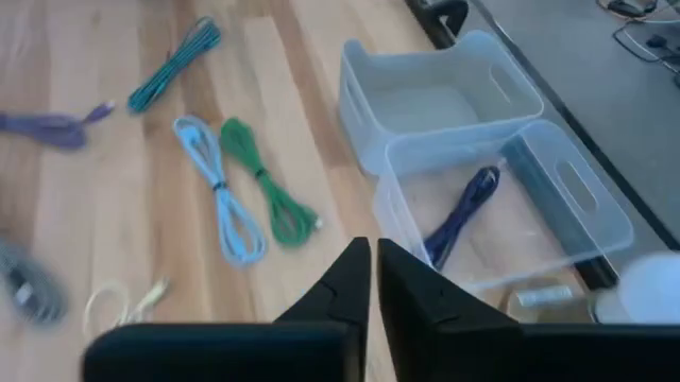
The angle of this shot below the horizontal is 58°.
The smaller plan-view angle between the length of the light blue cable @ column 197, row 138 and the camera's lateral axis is 61°.
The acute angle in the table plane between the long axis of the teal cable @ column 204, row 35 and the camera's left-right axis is 73°.
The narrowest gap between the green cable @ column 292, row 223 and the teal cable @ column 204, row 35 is 8 centimetres.
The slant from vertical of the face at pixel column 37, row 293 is 60°.
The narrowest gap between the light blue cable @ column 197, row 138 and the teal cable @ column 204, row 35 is 3 centimetres.
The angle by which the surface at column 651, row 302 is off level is 72°.
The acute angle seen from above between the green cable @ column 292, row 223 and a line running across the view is 52°.
